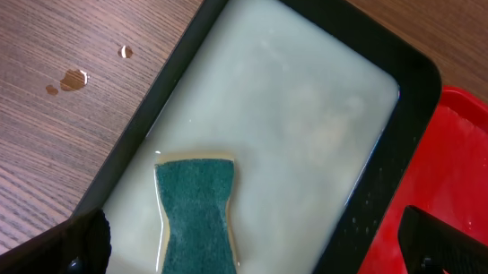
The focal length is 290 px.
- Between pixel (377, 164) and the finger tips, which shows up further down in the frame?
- The finger tips.
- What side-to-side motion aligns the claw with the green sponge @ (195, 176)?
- 39 millimetres to the left.
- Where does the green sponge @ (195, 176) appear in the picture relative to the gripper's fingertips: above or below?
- Above.
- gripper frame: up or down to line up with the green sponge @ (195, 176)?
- Down.
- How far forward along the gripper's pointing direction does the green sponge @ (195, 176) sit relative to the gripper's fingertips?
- 88 millimetres.
